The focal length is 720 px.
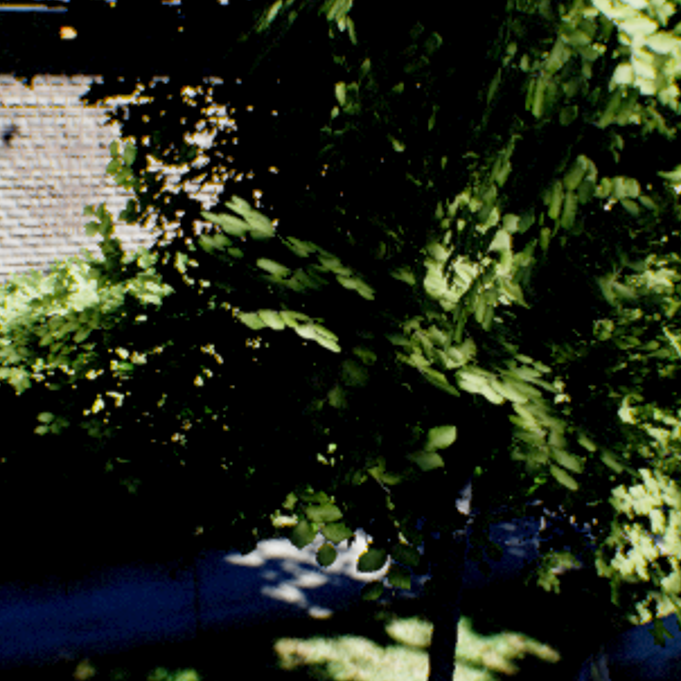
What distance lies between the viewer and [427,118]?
217 centimetres

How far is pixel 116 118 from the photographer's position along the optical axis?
2900 millimetres

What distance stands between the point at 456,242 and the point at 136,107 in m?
1.85

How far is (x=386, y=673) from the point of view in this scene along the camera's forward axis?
17.4ft

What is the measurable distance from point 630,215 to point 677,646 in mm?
3180

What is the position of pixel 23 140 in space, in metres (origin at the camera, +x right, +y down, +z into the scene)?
(-3.70, -2.34, 8.66)

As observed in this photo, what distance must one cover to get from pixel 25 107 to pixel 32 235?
1.50 metres

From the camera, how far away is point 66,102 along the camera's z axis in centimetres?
861

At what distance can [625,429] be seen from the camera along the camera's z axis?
2.92m

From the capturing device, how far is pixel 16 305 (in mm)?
8538

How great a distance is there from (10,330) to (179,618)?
4463 millimetres

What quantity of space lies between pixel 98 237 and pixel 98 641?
5.23 metres

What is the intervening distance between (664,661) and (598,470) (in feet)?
8.50

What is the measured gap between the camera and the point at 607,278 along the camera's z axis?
2128 mm

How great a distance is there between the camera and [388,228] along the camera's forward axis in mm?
2033

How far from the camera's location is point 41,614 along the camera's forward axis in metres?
5.93

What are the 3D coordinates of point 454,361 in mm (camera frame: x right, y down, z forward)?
(327, 63, 2030)

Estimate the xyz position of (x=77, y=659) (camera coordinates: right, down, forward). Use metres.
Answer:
(-1.96, 2.41, 5.46)
